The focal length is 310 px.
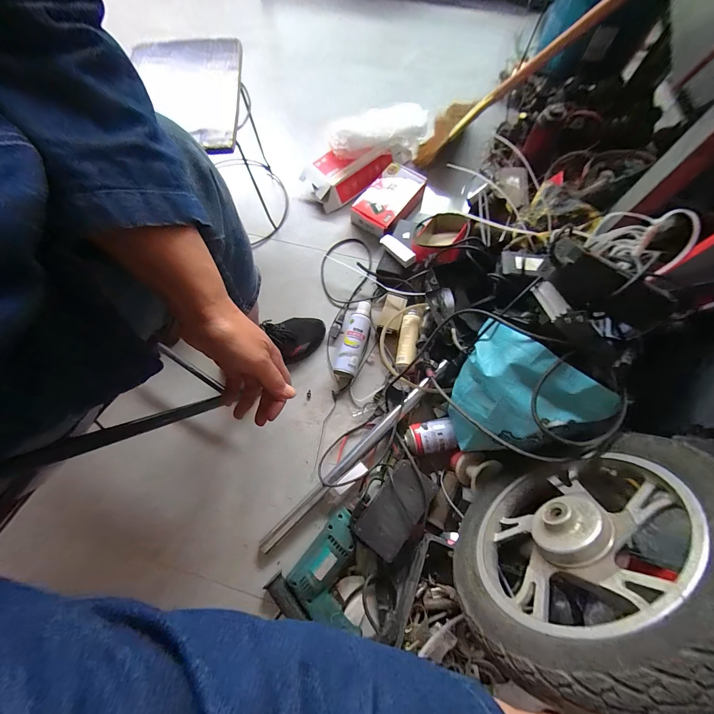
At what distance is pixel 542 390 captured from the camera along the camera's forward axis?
1.596 ft

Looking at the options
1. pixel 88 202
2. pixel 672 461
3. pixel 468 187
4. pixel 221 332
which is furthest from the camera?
pixel 468 187

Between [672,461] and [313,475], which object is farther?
[313,475]

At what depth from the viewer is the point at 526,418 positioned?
1.596 ft

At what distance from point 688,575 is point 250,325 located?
45.9cm

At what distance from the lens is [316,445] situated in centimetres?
68.6

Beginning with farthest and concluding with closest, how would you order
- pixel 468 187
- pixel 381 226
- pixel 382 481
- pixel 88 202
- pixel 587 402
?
1. pixel 468 187
2. pixel 381 226
3. pixel 382 481
4. pixel 587 402
5. pixel 88 202

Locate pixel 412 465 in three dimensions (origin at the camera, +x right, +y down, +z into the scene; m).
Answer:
(0.109, 0.214, 0.605)

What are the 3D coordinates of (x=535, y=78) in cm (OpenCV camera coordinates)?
(50.5, -79.1, 87.2)

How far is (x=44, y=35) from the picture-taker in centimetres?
18.4

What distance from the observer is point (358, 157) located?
0.795 metres

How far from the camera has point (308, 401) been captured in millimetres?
716

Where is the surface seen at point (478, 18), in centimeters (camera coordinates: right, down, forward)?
(45.7, -127.0, 115.4)

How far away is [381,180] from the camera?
85.6 centimetres

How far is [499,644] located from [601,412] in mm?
346

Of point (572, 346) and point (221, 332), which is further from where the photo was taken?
point (572, 346)

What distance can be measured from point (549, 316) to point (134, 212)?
0.526 m

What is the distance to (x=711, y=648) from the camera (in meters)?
0.231

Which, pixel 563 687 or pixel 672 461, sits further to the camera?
pixel 672 461

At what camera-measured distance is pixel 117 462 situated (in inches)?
25.47

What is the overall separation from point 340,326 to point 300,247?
10.34 inches

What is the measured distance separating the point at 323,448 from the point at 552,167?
93.0cm

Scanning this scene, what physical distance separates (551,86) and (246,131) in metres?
0.899
